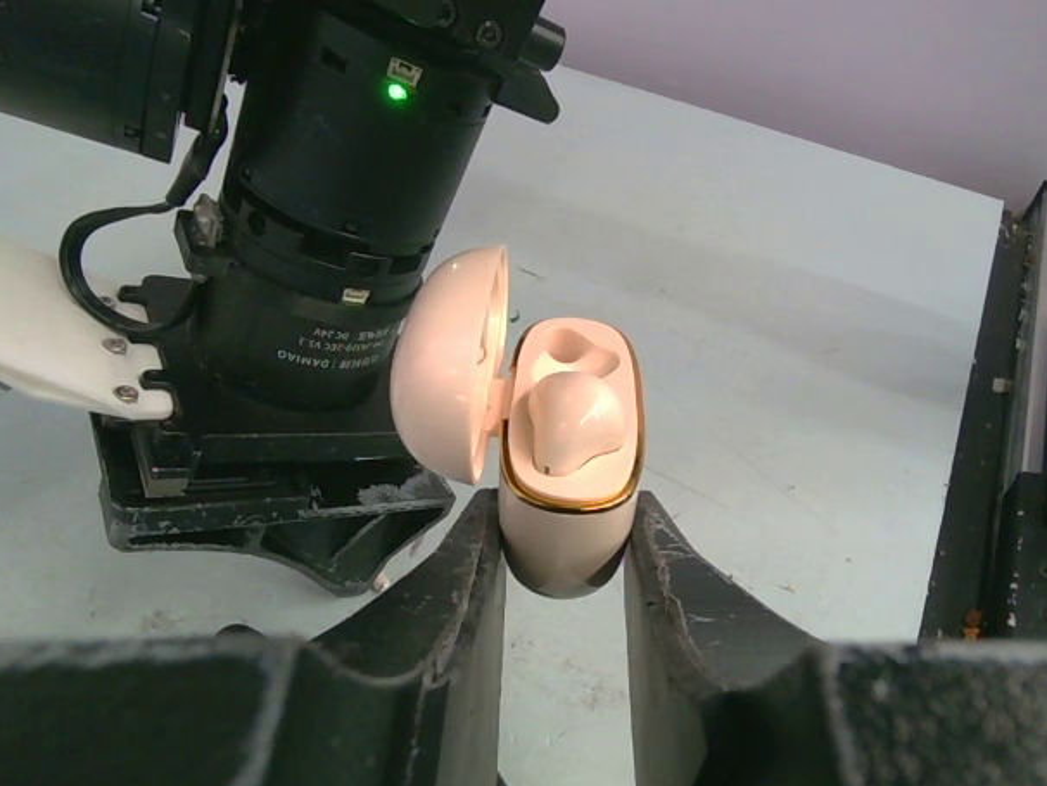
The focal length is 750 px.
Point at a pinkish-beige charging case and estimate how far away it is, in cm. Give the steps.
Location: (562, 410)
Opposite edges: (423, 285), (630, 527)
Span in the image = sqrt((630 - 423)^2 + (527 - 285)^2) = 318 px
Physical span: about 4.9 cm
Distance from the camera = focal length * physical span / span in the image = 750 * 4.9 / 318 = 11.6 cm
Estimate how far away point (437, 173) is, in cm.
18.8
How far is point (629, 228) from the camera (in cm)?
51.8
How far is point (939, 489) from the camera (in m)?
0.374
